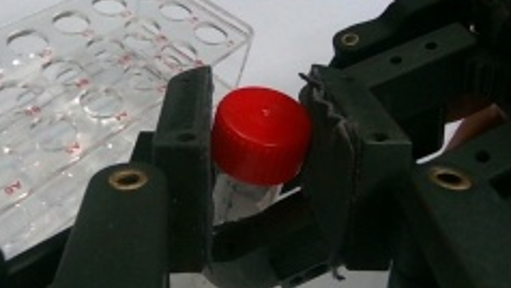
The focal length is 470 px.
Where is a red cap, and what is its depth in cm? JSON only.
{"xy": [263, 125], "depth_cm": 9.1}
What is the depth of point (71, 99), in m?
0.189
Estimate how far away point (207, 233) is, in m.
0.080
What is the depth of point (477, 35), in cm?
13.3
